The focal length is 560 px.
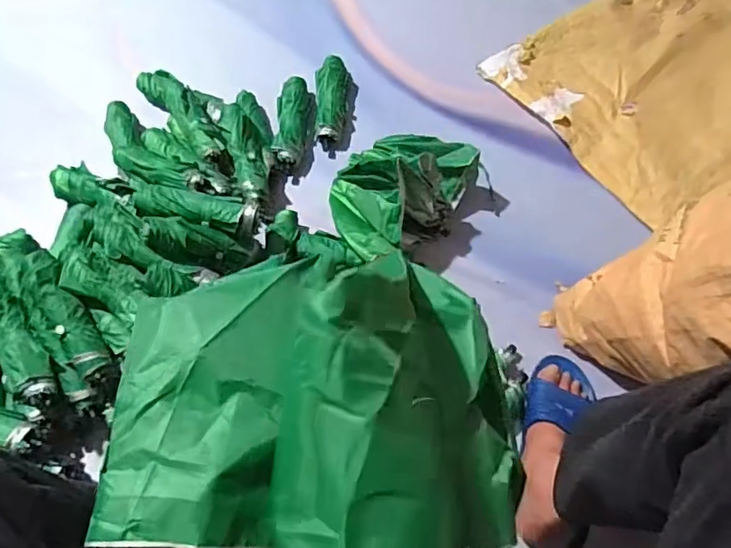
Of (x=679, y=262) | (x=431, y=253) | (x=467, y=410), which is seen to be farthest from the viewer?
(x=431, y=253)

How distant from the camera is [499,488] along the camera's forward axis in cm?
32.6

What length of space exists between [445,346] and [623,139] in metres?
0.918

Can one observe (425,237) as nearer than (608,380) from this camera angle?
No

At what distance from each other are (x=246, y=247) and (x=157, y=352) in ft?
2.009

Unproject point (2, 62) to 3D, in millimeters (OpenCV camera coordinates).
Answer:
(-876, -510, 1321)

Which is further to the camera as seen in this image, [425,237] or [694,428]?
[425,237]

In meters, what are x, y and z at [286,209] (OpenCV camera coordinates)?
(-0.142, -0.115, 1.002)

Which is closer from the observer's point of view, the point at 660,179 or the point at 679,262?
the point at 679,262

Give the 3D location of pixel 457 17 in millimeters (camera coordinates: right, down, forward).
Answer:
(252, -705, 1550)

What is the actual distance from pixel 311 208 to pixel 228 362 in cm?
74.5

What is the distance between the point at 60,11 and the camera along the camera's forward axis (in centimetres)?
140.3

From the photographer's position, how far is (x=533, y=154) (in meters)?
1.085

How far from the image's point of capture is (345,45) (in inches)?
47.77

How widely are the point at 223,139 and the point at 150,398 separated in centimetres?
76.4

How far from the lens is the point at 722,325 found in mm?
637

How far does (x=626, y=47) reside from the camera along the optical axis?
1.205 m

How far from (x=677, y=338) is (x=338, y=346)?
1.952 feet

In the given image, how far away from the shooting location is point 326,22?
1253 millimetres

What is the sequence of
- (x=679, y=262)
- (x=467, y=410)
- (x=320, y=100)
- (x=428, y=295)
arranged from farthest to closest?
1. (x=320, y=100)
2. (x=679, y=262)
3. (x=428, y=295)
4. (x=467, y=410)

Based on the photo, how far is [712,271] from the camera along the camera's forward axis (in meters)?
0.646

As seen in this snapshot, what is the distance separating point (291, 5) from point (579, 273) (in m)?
0.877

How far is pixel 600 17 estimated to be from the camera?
4.041 feet
